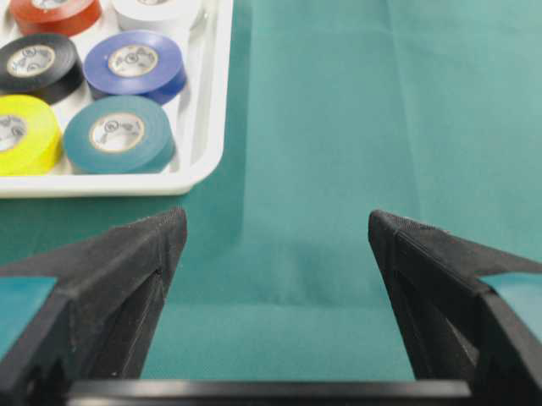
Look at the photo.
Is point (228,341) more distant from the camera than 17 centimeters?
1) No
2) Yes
2)
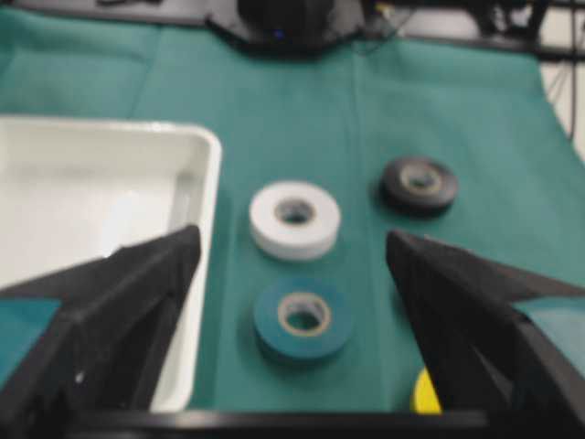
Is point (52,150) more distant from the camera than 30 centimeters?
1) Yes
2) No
1)
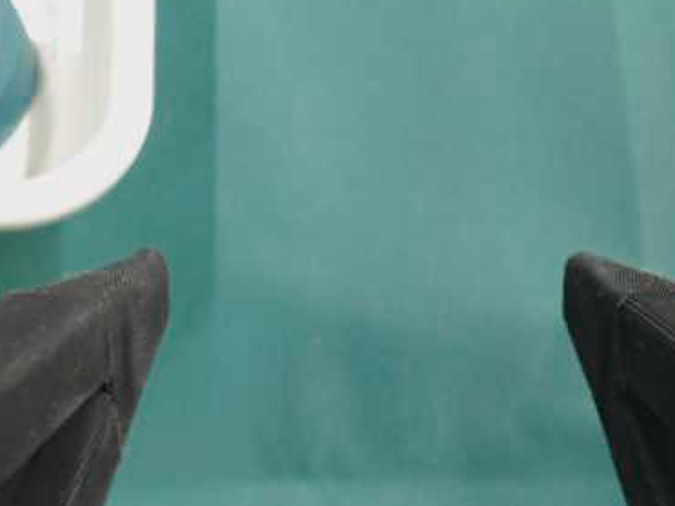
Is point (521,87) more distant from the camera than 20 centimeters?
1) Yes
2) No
1)
